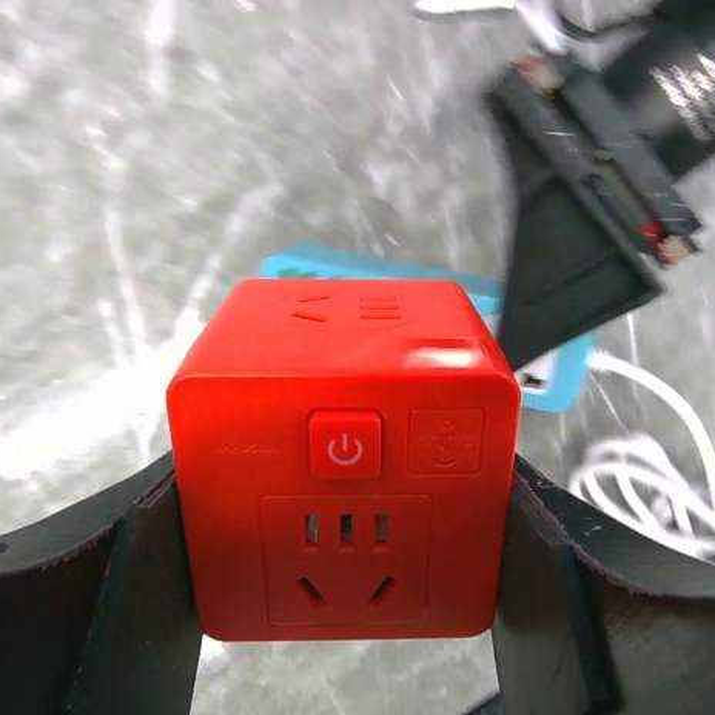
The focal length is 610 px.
Is the teal power strip seen at (x=558, y=373) on the right-hand or left-hand side of the red cube socket seen at (x=345, y=409) in this picture?
right

When the red cube socket seen at (x=345, y=409) is moved over to the teal power strip seen at (x=558, y=373), does it end up farther from the camera or closer to it?
farther

Would the red cube socket seen at (x=345, y=409) turn out narrow enough for fingers spreading to 1.6 inches?
no

